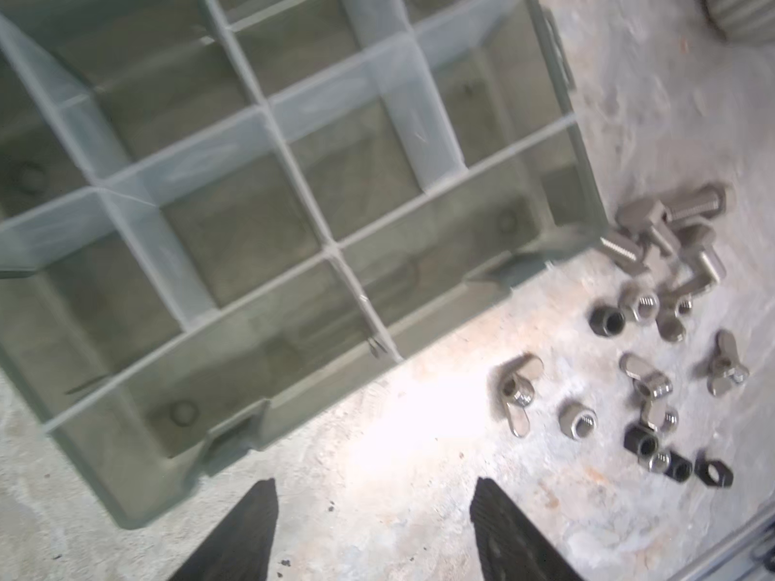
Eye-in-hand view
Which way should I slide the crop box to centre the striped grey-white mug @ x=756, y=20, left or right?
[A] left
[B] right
[B]
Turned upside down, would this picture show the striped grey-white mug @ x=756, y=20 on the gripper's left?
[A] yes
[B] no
[A]
